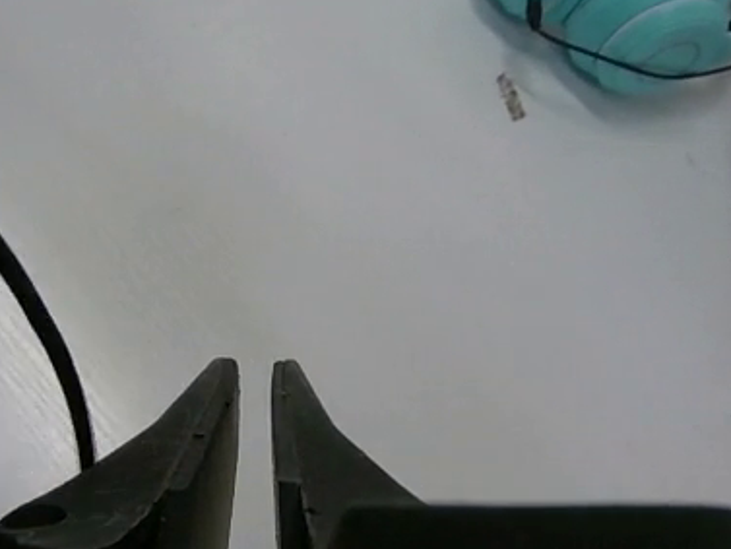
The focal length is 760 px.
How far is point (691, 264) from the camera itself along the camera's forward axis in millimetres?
434

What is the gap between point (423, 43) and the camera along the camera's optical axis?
17.24 inches

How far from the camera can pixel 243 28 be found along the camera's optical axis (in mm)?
404

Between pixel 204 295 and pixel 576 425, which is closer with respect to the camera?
pixel 204 295

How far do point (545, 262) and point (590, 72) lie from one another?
0.393 feet

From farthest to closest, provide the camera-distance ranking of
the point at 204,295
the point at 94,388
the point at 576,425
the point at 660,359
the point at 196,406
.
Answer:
the point at 660,359
the point at 576,425
the point at 204,295
the point at 94,388
the point at 196,406

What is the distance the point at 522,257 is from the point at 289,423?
31.0 cm

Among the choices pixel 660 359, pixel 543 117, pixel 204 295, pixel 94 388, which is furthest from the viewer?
pixel 543 117

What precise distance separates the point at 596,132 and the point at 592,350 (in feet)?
0.438

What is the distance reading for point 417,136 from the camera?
0.411 m

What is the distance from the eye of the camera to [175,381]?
1.053ft

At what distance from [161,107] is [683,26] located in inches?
10.63

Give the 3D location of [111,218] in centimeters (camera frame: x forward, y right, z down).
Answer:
(34.0, -11.7, -2.6)

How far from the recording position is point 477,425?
1.171 ft

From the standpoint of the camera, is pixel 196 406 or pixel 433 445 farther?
pixel 433 445

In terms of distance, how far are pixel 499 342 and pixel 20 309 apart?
222mm

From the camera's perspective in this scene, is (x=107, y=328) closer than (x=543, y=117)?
Yes

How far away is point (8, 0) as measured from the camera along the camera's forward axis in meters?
0.367

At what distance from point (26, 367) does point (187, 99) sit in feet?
0.509

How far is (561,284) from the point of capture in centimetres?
40.3

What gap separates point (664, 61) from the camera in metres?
0.425

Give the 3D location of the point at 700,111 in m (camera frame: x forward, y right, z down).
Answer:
(0.483, 0.202, -0.099)

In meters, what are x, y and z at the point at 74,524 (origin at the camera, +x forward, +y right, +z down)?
(0.068, -0.027, 0.023)
